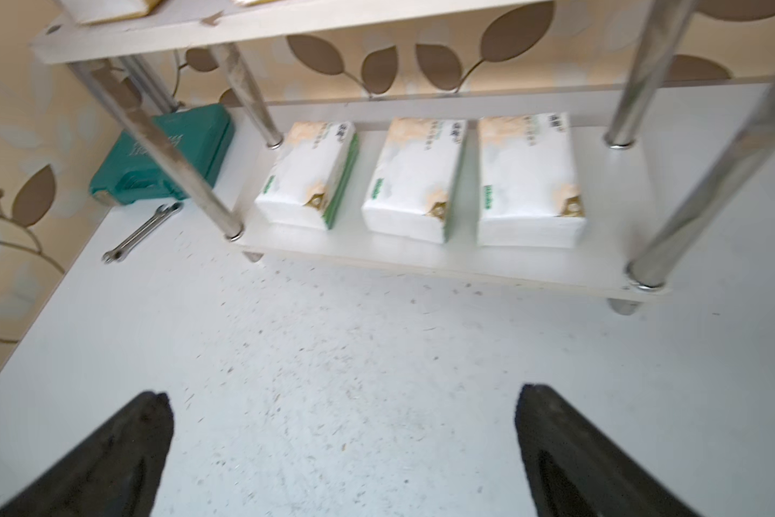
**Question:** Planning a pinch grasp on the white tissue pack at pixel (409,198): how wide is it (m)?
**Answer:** ~0.087 metres.

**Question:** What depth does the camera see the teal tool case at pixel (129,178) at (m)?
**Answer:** ~0.673 metres.

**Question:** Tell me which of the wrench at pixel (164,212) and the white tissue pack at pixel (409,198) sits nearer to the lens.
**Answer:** The white tissue pack.

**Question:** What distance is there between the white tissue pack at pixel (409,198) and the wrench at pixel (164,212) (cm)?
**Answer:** ~47.9 centimetres.

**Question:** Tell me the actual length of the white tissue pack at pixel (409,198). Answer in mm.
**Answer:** ~135 millimetres.

